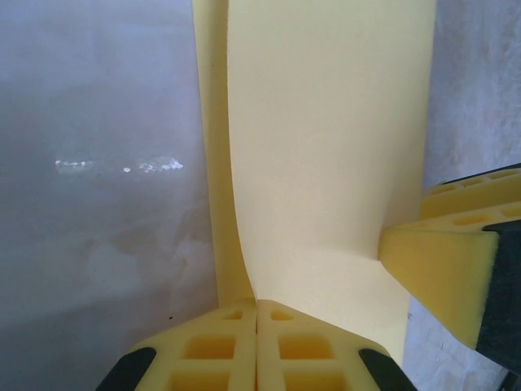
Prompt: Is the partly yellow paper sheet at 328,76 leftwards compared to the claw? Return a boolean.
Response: false

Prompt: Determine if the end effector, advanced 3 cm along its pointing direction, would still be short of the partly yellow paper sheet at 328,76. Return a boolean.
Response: true

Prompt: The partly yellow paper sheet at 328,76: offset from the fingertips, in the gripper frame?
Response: 2.6 cm right, 6.0 cm up, 5.6 cm forward

